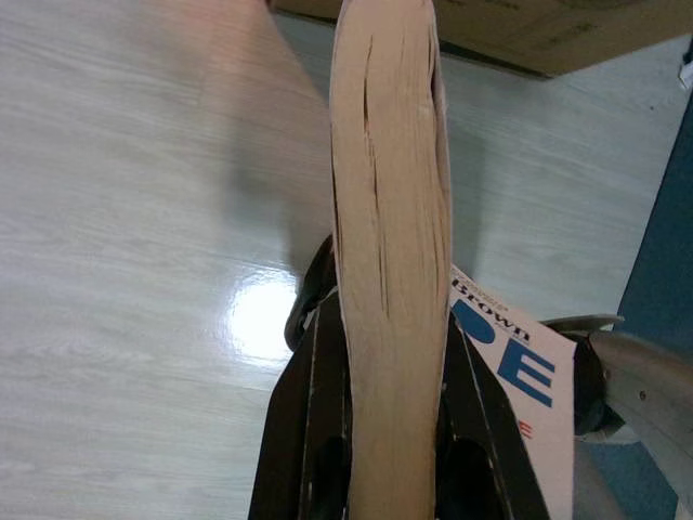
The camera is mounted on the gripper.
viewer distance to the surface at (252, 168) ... 567 mm
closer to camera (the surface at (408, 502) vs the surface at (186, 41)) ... the surface at (408, 502)
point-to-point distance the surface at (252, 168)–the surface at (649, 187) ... 607 mm
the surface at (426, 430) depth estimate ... 66 mm
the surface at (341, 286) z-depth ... 69 mm
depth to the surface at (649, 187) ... 689 mm
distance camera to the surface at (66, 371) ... 559 mm
